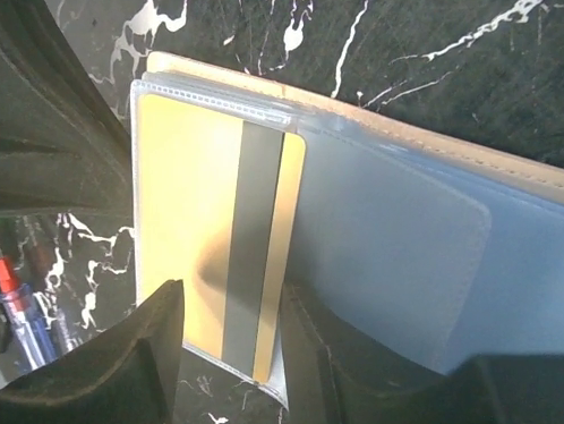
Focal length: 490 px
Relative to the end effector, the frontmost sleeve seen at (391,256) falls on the right.
